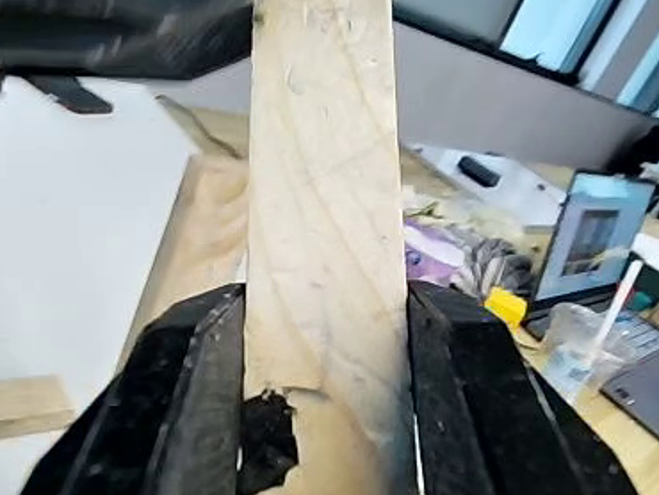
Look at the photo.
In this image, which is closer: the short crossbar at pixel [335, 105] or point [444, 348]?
Point [444, 348] sits closer.
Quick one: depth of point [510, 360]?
I'd estimate 6.8 cm.
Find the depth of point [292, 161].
Looks like 10.3 cm.
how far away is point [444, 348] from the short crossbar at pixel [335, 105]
It's about 5.5 cm.
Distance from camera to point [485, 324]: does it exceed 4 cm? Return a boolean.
True
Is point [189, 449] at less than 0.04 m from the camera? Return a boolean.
False
